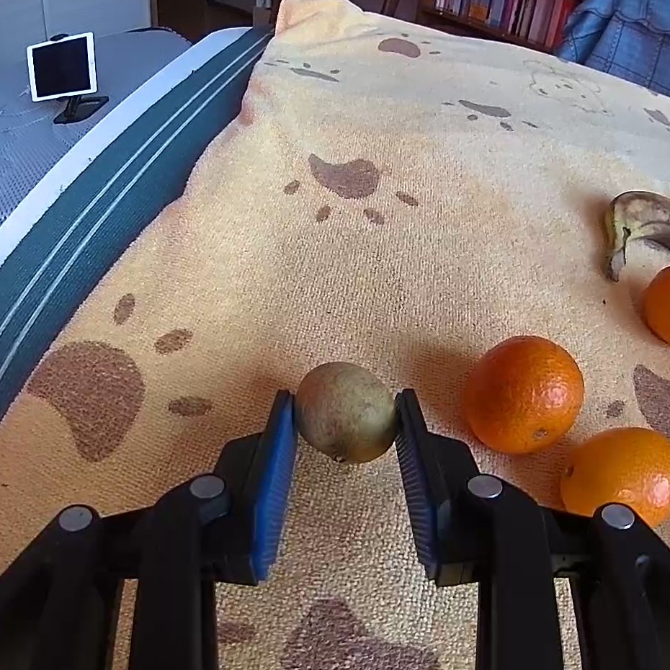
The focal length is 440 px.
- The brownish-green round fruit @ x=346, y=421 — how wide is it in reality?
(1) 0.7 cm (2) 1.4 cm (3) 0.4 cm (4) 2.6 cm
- 4
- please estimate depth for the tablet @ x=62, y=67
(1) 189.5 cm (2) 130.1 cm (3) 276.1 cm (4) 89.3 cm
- 4
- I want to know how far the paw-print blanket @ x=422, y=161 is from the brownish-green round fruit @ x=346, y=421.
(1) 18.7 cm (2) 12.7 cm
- 1
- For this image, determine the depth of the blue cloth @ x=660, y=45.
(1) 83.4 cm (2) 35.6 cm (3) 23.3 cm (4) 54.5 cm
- 1
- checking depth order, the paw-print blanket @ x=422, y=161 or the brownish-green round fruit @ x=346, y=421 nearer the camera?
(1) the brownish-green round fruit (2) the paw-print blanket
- 1
